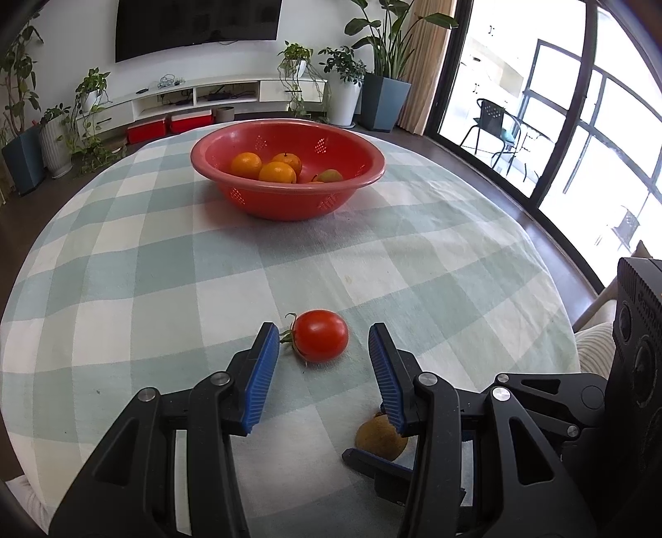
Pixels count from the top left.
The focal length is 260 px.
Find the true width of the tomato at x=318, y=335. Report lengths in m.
0.033 m.
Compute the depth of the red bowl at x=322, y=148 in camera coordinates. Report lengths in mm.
304 mm.
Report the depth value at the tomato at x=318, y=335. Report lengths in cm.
13.2 cm.
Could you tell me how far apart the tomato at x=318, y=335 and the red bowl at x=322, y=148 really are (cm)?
25.4 cm.
